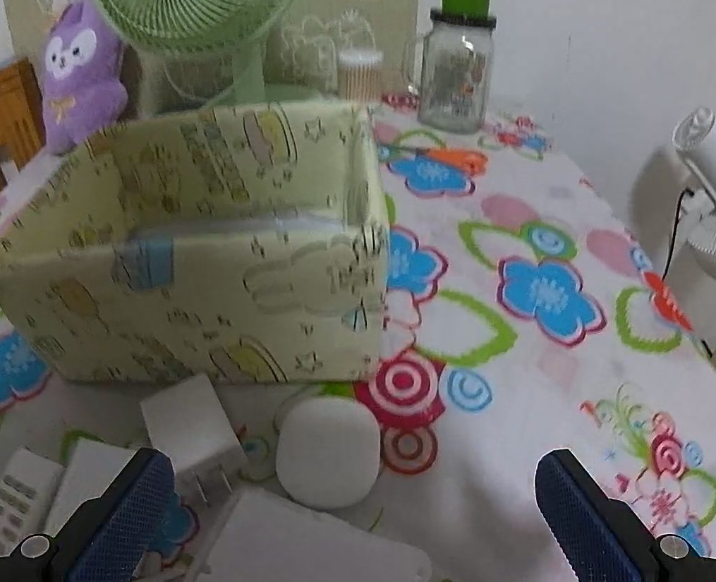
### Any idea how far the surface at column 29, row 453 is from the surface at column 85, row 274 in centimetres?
roughly 11.0 centimeters

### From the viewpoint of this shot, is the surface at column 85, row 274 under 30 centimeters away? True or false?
true

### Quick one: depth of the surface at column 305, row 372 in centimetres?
Depth: 21.4 centimeters.

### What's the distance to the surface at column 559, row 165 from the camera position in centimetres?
Roughly 43.4 centimeters.

